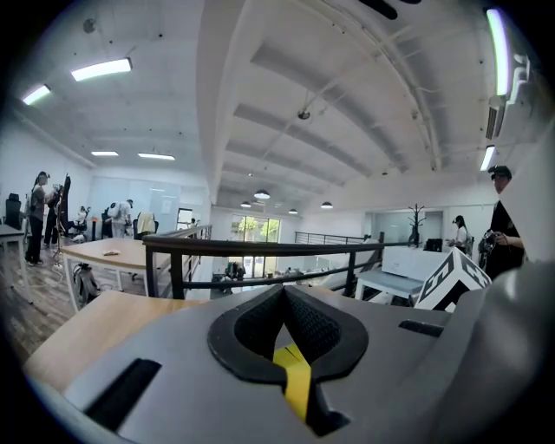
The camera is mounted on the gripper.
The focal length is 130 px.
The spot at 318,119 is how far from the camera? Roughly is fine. 2.6 meters from the camera.
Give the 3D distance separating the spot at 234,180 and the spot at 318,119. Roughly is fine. Somewhere around 4.6 meters.
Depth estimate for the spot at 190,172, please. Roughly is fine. Estimated at 4.3 meters.
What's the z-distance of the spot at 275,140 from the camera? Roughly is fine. It's about 3.6 meters away.
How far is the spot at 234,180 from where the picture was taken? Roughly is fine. Looks like 6.0 meters.
